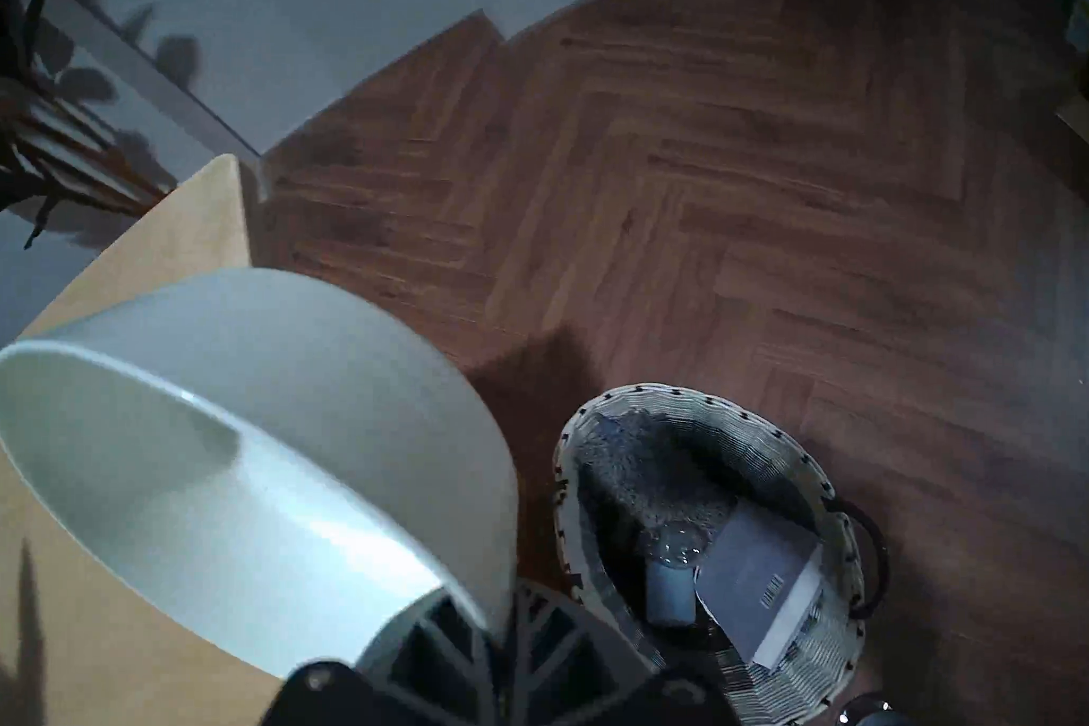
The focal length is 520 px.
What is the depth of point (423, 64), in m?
1.32
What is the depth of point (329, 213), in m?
1.31
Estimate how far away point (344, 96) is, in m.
1.41
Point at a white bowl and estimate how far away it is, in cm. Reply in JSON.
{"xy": [341, 478], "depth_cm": 7.7}
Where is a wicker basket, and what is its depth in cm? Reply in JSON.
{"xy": [746, 452], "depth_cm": 65.8}
